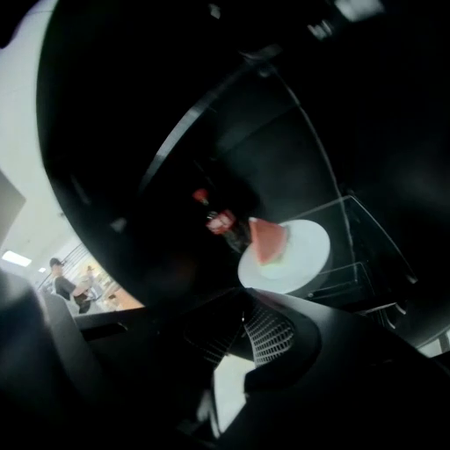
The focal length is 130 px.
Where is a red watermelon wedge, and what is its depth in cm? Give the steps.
Pixel: (268, 239)
Edge pixels: (268, 221), (268, 263)
Apparent size = 263 - 221 = 42 px
Actual size ≈ 6.4 cm
Depth = focal length * actual size / apparent size = 130 * 6.4 / 42 = 19.8 cm
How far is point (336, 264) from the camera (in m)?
0.38
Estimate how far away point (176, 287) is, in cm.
19.2
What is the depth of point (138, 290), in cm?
14.7
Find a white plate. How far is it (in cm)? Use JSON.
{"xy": [288, 256], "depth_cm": 19.2}
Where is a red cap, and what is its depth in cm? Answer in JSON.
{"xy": [200, 195], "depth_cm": 25.2}
